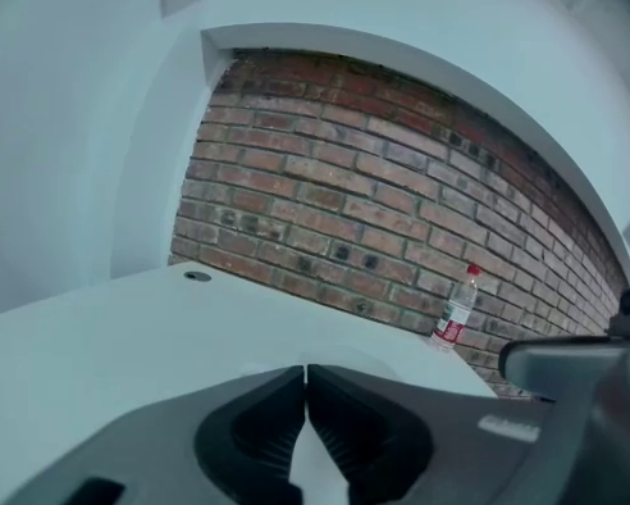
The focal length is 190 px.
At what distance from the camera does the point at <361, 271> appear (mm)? 499
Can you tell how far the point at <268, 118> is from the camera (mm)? 482
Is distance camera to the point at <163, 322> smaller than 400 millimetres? Yep.
